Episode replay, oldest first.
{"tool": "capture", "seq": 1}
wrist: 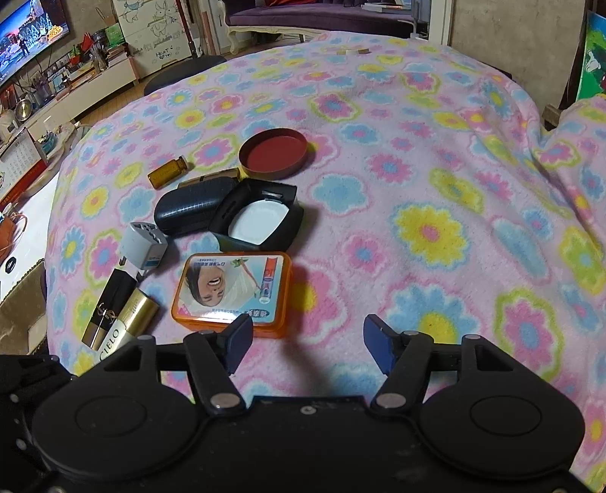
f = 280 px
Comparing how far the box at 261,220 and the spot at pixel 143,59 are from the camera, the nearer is the box at 261,220.
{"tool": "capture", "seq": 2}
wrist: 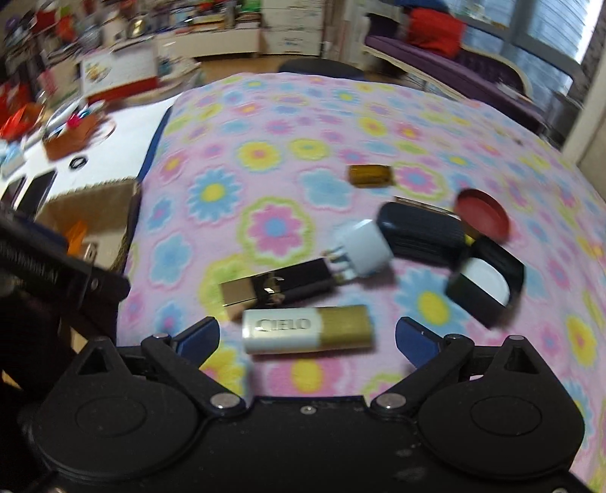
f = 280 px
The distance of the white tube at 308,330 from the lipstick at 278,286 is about 4 cm.
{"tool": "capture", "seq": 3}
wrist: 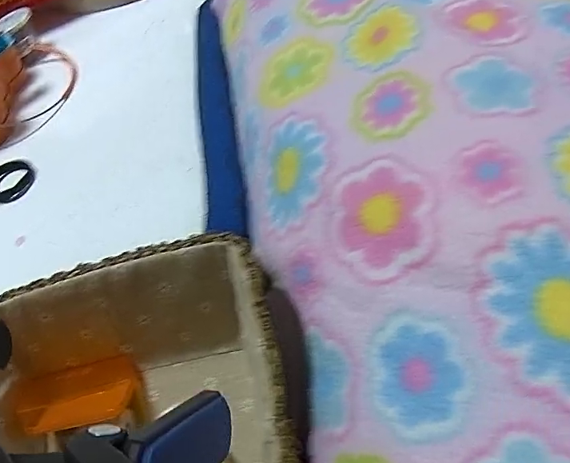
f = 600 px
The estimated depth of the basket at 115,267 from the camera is 38 cm.
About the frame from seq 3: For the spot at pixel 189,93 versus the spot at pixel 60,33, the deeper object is the spot at pixel 60,33.
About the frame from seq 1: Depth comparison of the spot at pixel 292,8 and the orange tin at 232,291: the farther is the spot at pixel 292,8.
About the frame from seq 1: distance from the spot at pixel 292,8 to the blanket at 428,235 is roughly 183 cm
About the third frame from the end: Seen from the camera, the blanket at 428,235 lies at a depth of 21 cm.
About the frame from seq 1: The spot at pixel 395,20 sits 87 cm from the camera.
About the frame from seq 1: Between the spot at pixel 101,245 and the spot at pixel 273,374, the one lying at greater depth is the spot at pixel 101,245.
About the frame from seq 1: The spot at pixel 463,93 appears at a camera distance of 36 cm.
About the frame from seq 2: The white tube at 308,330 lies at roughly 17 cm from the camera.
